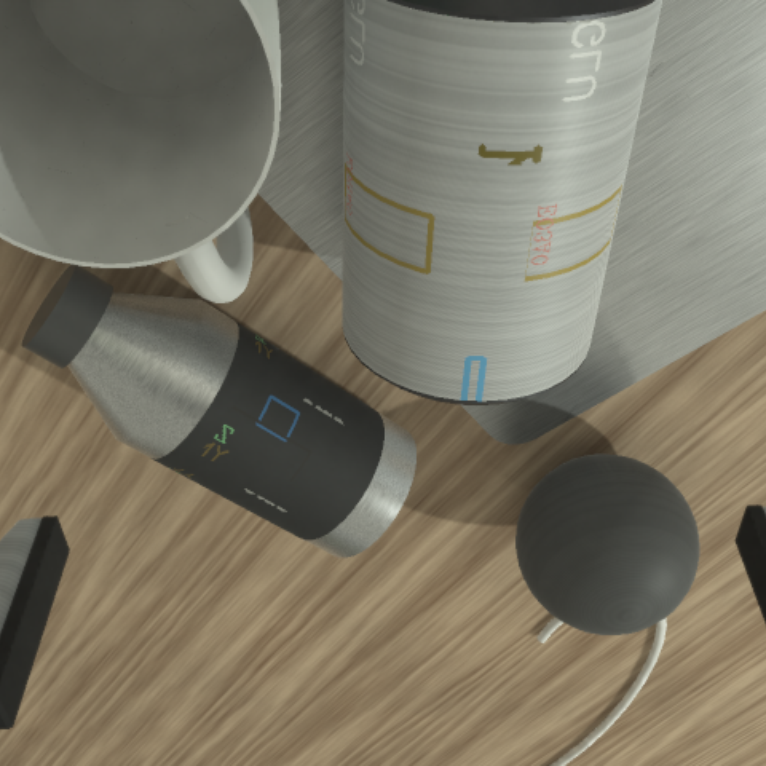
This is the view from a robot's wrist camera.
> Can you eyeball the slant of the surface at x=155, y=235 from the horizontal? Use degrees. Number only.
89
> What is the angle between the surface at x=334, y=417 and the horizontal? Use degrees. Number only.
73
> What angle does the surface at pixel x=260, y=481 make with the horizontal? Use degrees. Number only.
3
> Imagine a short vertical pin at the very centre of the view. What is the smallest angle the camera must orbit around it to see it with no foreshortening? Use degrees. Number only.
51
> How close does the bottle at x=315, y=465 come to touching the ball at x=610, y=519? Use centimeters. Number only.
5.1
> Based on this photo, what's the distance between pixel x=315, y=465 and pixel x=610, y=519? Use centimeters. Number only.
10.4
